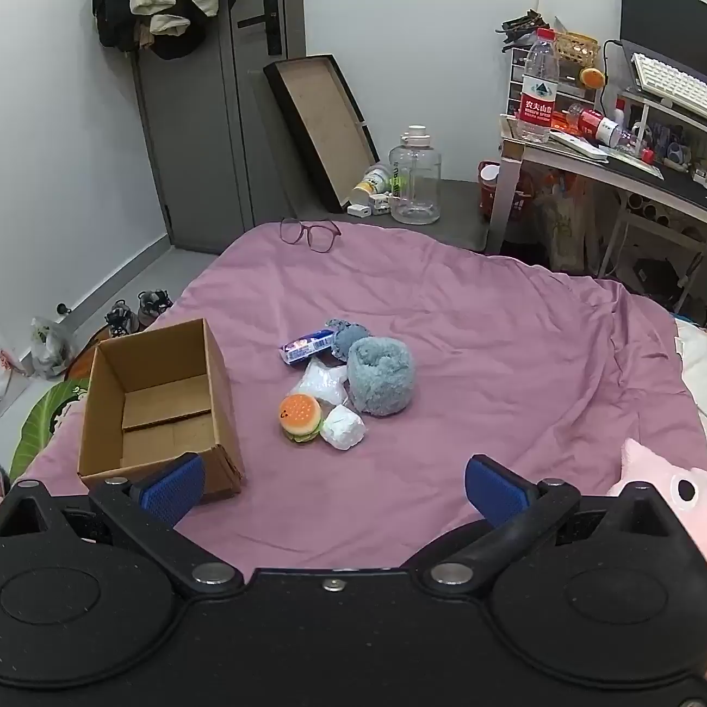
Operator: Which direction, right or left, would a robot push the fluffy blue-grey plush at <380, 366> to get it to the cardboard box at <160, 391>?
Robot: left
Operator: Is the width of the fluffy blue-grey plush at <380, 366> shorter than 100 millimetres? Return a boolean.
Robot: true
